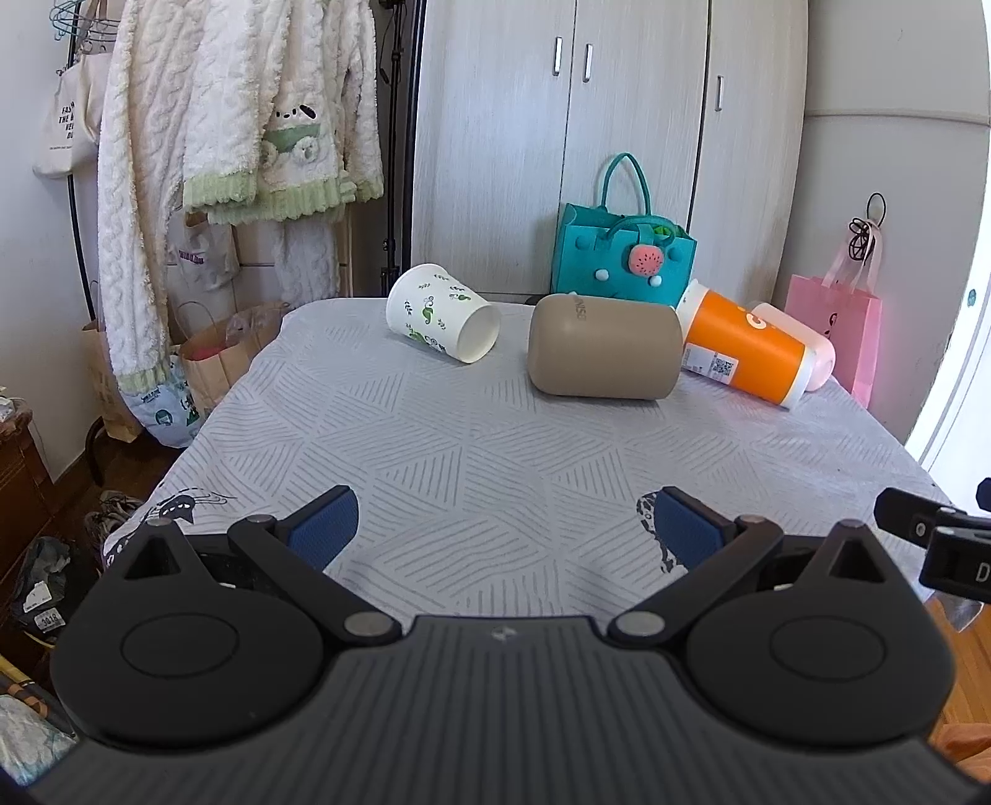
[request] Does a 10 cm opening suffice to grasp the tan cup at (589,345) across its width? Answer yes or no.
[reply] Yes
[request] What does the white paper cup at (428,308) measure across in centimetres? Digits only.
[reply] 5.9
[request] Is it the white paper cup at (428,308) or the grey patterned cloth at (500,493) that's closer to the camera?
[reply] grey patterned cloth
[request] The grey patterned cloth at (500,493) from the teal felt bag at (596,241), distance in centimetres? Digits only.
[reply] 74.5
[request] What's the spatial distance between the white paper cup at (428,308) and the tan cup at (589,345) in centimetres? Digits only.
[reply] 13.7
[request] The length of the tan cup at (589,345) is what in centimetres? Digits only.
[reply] 11.1
